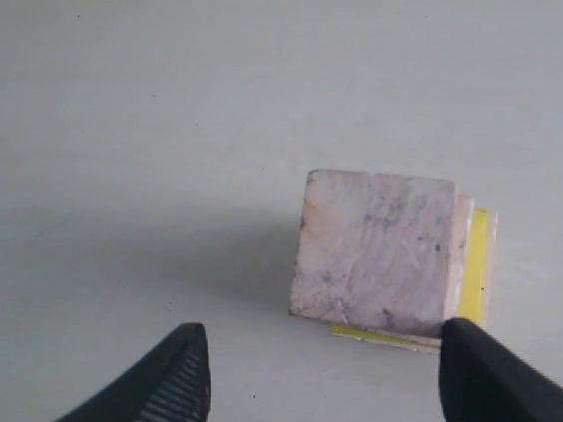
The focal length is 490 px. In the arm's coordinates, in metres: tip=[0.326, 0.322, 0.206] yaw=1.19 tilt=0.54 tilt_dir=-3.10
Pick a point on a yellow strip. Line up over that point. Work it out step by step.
Yellow strip: at (478, 263)
Spot straight below the gripper: (390, 312)
Error right in the picture: about 0.046 m
Error up in the picture: about 0.028 m
Picture right, in the arm's axes = (cos(yaw), sin(yaw)) = (cos(1.19), sin(1.19)) = (0.372, 0.928)
Picture up, in the arm's axes = (-sin(yaw), cos(yaw)) = (-0.928, 0.372)
Move = error right * picture right + error up * picture up = 0.046 * (0.372, 0.928) + 0.028 * (-0.928, 0.372) = (-0.009, 0.053) m
Target = tip + move = (0.326, 0.322) + (-0.009, 0.053) = (0.317, 0.375) m
Length of the move = sqrt((-0.009)^2 + 0.053^2) = 0.054 m
Lined up already (within 0.02 m)? 0.054 >= 0.02, so no
